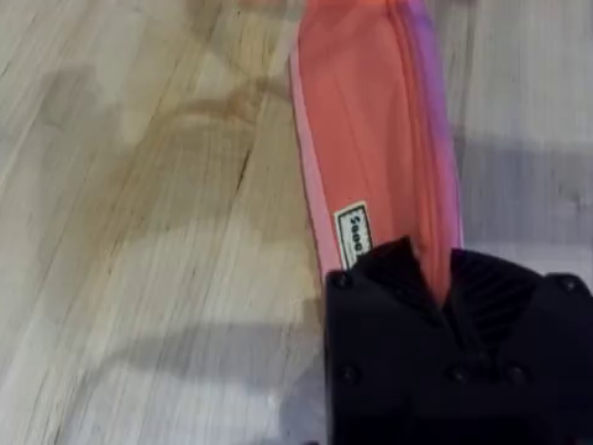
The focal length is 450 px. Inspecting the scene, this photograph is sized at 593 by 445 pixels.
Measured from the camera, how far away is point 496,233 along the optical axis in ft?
0.88

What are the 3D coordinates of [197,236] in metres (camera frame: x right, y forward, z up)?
(-0.058, 0.268, -0.008)

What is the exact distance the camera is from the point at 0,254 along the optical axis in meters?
0.27

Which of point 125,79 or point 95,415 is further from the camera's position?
point 125,79

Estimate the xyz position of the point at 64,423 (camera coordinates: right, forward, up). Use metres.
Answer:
(-0.117, 0.232, -0.102)

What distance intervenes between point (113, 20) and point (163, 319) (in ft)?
0.72

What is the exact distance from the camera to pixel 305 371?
0.24 m

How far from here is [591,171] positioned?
0.28 m

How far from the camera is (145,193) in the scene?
0.913 feet

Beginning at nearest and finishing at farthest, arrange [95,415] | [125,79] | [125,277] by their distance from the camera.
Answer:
1. [95,415]
2. [125,277]
3. [125,79]

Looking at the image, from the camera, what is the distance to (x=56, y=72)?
311 millimetres

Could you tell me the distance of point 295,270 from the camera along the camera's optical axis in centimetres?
26.1

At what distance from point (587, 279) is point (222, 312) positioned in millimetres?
214

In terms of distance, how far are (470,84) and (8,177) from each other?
0.30 meters

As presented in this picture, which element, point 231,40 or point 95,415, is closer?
point 95,415

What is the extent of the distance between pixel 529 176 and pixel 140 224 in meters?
0.24

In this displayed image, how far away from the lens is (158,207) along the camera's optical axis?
27.5cm

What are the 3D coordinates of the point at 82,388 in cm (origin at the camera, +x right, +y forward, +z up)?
(-11.1, 23.8, -8.6)

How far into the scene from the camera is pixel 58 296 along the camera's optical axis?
256 mm

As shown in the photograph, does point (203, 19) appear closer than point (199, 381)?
No

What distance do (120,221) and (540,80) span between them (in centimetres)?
29.6

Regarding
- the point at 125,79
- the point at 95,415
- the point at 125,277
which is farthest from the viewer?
the point at 125,79

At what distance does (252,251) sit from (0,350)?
0.14 meters
